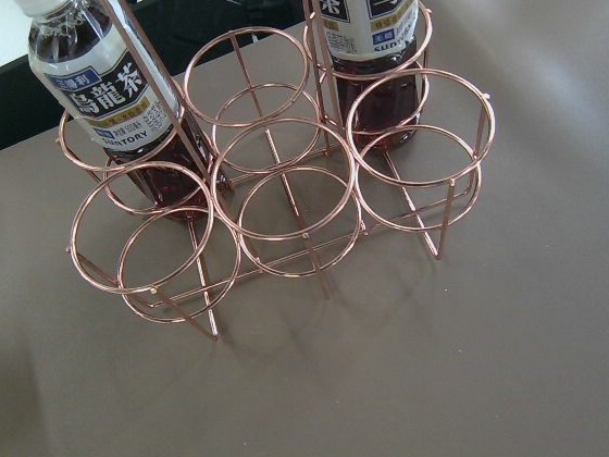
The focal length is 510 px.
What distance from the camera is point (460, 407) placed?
0.33m

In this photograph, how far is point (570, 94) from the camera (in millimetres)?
426

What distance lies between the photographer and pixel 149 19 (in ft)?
1.65

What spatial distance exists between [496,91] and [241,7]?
0.920ft

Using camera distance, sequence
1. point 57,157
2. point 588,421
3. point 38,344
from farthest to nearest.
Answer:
point 57,157 → point 38,344 → point 588,421

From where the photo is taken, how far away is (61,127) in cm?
34.1

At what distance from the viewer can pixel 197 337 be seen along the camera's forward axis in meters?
0.39

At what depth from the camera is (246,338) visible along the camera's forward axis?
0.38 metres

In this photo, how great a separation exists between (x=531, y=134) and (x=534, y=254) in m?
0.11

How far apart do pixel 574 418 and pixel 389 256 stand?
6.45 inches

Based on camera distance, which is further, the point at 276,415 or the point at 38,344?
the point at 38,344

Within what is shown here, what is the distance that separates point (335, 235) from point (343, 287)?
0.145 ft

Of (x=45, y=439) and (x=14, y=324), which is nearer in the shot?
(x=45, y=439)

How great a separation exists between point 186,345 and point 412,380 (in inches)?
6.63

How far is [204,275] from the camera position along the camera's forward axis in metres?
0.41

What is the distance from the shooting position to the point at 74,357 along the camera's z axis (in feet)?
1.29

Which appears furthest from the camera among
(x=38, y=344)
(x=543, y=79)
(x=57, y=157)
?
(x=57, y=157)

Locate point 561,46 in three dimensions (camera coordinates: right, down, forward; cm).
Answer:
(23.2, -16.4, 44.9)

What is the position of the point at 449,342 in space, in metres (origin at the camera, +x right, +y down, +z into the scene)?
(0.102, 0.080, 0.353)

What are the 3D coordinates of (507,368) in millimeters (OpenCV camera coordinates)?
(138, 95, 340)

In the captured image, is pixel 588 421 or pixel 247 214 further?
pixel 247 214

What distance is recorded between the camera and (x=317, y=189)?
1.395 ft

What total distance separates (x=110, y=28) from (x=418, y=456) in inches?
12.47
